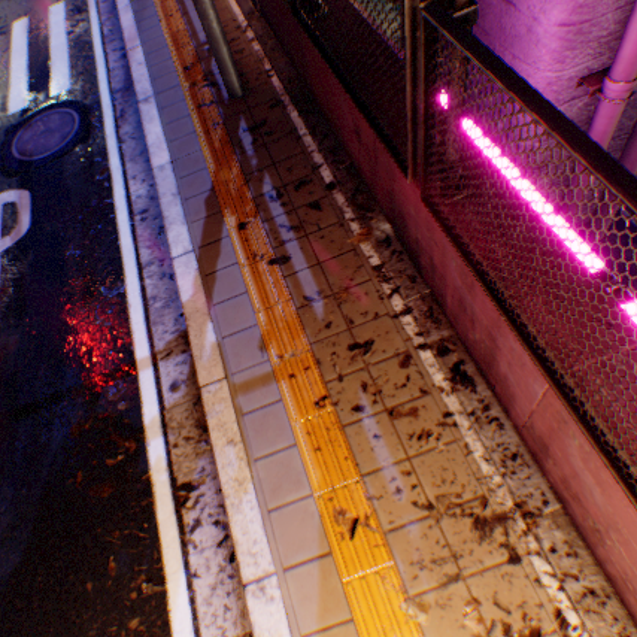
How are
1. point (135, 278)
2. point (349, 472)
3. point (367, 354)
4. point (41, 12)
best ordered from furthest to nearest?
1. point (41, 12)
2. point (135, 278)
3. point (367, 354)
4. point (349, 472)

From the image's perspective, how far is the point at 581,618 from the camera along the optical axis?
2.85 metres

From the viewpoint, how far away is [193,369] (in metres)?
4.09

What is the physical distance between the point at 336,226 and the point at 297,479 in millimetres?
2169

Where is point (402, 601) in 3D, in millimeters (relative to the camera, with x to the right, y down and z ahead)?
(457, 1604, 2975)

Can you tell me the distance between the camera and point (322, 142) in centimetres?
481

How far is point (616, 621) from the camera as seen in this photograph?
280 cm

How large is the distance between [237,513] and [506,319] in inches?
84.6

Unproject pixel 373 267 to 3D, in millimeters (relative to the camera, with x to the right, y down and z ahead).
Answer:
(445, -442, 4045)

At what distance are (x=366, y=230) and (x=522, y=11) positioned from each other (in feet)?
7.28

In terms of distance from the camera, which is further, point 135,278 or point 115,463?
point 135,278

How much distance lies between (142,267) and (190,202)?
2.76 ft

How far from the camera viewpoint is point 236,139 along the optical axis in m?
5.10

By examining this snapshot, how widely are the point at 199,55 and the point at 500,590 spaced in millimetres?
6474

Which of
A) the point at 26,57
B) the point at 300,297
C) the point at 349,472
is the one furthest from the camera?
the point at 26,57

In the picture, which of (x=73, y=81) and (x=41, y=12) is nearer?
(x=73, y=81)

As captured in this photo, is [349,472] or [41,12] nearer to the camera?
[349,472]

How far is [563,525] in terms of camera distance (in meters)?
3.01

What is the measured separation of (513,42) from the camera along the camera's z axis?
4.23 metres

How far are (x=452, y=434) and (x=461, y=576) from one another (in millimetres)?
798

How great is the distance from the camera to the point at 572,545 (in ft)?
9.74

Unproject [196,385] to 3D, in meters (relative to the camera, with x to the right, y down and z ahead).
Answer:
(-1.05, 0.55, 4.02)

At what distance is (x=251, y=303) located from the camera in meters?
4.08
